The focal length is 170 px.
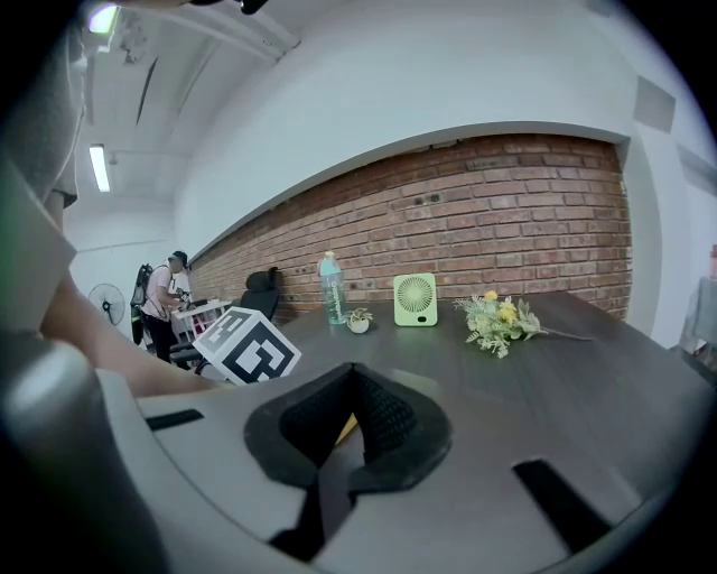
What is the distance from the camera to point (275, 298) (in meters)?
0.938

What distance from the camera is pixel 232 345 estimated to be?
12.0 centimetres

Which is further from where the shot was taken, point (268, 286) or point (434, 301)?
point (268, 286)

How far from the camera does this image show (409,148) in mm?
582

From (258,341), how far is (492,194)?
0.856 metres

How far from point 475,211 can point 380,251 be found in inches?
17.99

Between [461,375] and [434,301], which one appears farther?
[434,301]

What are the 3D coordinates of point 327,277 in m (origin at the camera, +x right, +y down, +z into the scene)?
(-0.107, -0.022, 0.607)

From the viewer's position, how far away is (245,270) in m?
1.391

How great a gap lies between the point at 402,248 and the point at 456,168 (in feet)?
1.389

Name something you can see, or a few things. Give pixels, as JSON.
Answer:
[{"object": "person", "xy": [158, 292]}, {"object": "calculator", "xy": [346, 426]}]

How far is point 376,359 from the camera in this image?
14.80 inches

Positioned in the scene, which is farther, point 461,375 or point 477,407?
point 461,375

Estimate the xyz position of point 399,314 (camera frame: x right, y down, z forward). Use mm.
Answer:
(137, 100, 533)

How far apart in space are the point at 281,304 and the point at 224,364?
1.209 m

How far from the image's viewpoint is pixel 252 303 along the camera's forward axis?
1.071 metres

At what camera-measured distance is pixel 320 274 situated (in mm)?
620

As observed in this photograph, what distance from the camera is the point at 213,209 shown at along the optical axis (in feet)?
4.230
